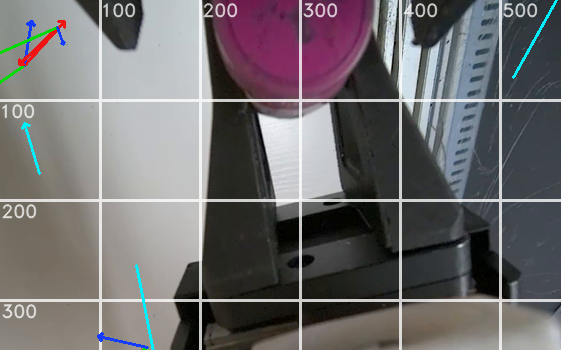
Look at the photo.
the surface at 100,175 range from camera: 27.7 cm.
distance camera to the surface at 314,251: 11.6 cm.
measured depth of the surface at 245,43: 8.8 cm.
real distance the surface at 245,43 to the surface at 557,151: 52.3 cm.
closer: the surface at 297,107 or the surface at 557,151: The surface at 297,107.
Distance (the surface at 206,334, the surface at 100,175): 19.1 cm.
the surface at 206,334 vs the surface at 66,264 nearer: The surface at 206,334.
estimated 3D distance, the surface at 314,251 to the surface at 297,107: 3.9 cm.
